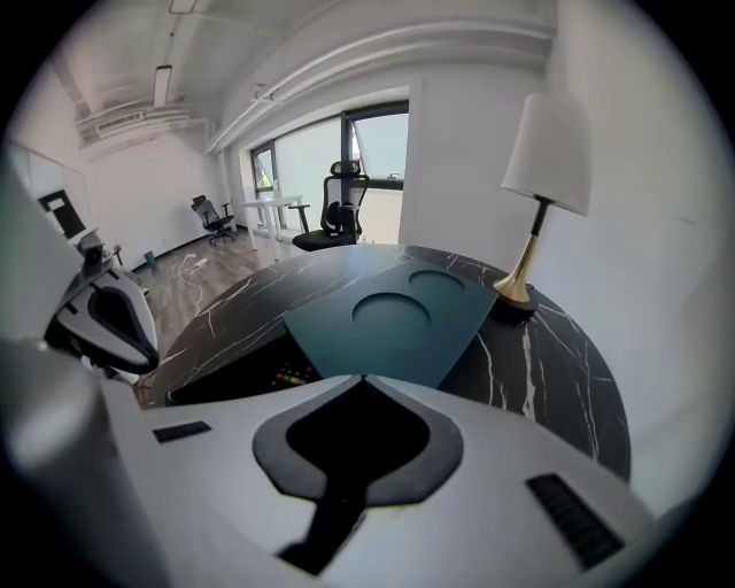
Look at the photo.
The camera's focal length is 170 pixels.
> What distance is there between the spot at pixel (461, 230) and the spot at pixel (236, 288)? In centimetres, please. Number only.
150.4
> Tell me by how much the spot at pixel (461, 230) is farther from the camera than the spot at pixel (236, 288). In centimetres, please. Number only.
94.0
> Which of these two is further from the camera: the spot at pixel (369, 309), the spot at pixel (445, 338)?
spot at pixel (369, 309)
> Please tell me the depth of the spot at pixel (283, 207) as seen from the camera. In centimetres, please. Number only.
291.2
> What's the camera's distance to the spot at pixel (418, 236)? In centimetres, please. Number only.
153.6
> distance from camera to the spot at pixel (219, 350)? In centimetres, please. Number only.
20.1
